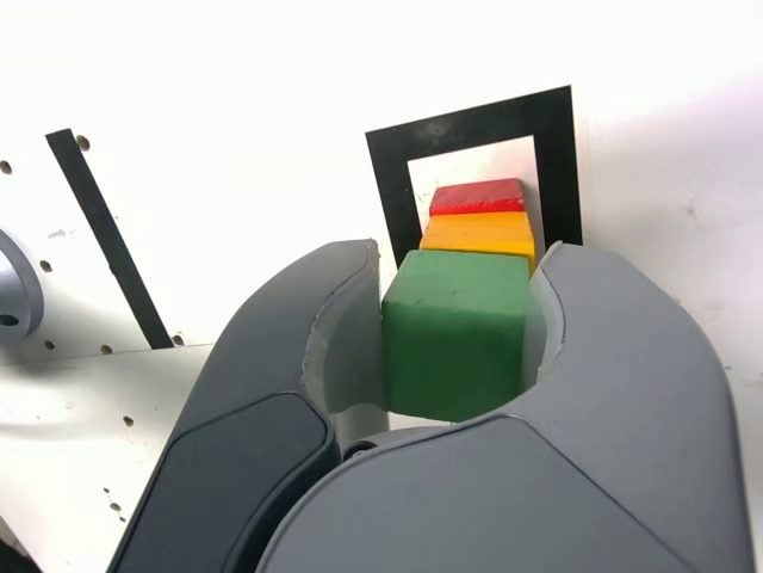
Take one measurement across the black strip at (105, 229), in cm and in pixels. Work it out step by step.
Actual size ≈ 14.8 cm
Edge pixels: (57, 132), (164, 347)
Size in the image = √((164 - 57)² + (347 - 132)²) = 240 px
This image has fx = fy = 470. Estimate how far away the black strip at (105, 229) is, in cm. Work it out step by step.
Depth = focal length × actual size / size in the image = 470 × 14.8 / 240 = 29.0 cm
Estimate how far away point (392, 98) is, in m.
0.224
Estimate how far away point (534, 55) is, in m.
0.204
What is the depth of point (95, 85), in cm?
25.4
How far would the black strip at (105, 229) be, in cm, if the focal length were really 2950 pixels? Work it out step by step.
Depth = focal length × actual size / size in the image = 2950 × 14.8 / 240 = 181.9 cm
